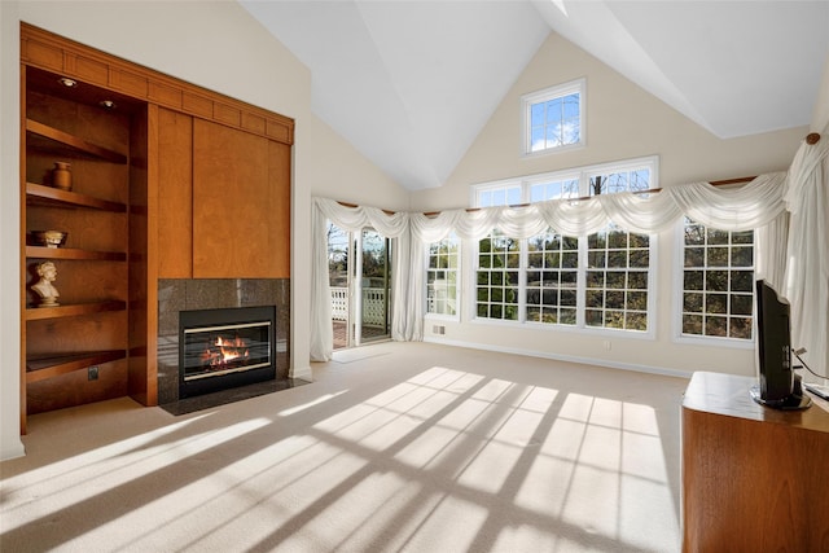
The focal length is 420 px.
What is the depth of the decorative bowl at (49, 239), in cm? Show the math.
Edge pixels: (30, 237), (67, 239)
True size ~ 28.9 cm
Apparent size = sqrt((67 - 30)**2 + (239 - 237)**2) = 37 px
Depth = focal length * true size / apparent size = 420 * 28.9 / 37 = 328.1 cm
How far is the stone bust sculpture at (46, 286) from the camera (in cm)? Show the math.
Edge pixels: (41, 261), (46, 306)
True size ~ 35.5 cm
Apparent size = sqrt((46 - 41)**2 + (306 - 261)**2) = 45 px
Depth = focal length * true size / apparent size = 420 * 35.5 / 45 = 331.3 cm
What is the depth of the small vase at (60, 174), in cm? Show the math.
Edge pixels: (62, 161), (62, 189)
True size ~ 22.8 cm
Apparent size = 189 - 161 = 28 px
Depth = focal length * true size / apparent size = 420 * 22.8 / 28 = 342.0 cm
